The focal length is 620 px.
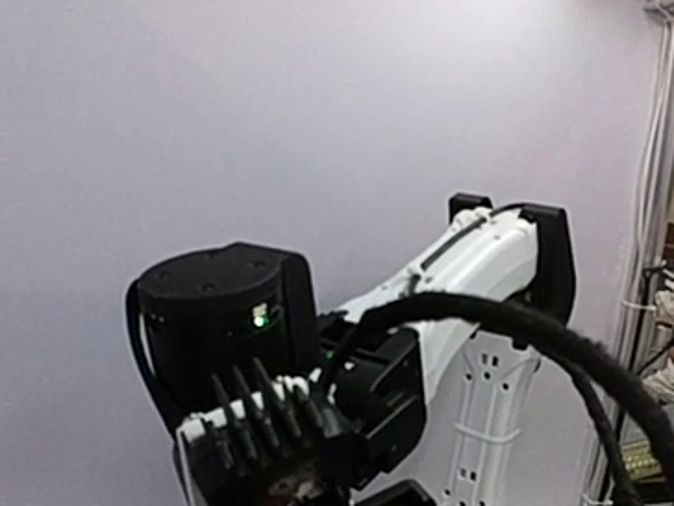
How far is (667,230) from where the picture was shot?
2.263ft

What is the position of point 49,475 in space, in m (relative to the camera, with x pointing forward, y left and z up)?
(0.718, 0.383, -0.267)

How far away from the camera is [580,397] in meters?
0.738

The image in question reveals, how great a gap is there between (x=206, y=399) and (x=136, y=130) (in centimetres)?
52.4

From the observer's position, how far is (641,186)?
0.702 meters

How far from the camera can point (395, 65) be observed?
2.223 ft

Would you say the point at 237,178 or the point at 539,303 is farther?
the point at 237,178

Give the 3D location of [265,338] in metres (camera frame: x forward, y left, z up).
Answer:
(0.232, 0.027, -0.031)

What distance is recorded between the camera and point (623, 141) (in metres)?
0.699

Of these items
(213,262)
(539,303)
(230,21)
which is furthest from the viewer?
(230,21)

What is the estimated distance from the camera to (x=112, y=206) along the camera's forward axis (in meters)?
0.683

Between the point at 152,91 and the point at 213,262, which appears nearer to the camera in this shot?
the point at 213,262

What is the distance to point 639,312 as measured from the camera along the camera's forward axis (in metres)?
0.707

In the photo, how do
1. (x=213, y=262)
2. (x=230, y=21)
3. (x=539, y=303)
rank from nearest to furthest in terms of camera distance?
(x=213, y=262)
(x=539, y=303)
(x=230, y=21)

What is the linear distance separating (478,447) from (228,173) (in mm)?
396

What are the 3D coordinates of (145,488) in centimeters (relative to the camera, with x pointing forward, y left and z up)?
(72.6, 25.1, -28.4)

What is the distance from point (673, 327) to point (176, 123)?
65.9 centimetres

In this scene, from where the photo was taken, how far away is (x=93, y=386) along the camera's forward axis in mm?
708

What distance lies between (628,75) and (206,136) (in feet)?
1.647

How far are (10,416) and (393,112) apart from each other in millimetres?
593

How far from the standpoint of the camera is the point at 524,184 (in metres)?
0.702

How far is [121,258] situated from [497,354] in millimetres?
435
